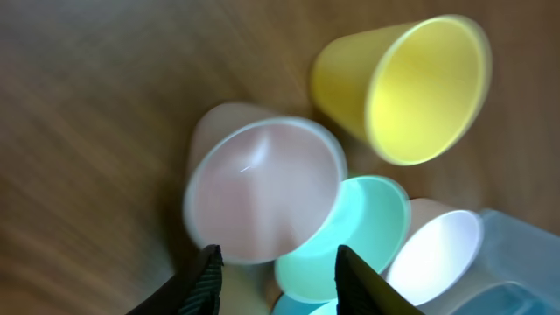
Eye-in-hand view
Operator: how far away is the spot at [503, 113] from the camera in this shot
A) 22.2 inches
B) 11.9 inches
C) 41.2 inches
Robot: B) 11.9 inches
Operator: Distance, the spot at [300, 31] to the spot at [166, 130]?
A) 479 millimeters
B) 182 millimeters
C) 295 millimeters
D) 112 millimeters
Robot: D) 112 millimeters
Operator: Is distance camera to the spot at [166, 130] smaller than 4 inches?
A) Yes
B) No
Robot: B) No
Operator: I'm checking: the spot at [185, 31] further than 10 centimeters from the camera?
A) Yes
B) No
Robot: A) Yes
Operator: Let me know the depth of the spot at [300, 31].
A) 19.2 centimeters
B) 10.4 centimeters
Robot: A) 19.2 centimeters
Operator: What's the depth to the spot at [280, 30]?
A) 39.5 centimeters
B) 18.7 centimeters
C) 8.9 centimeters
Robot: B) 18.7 centimeters
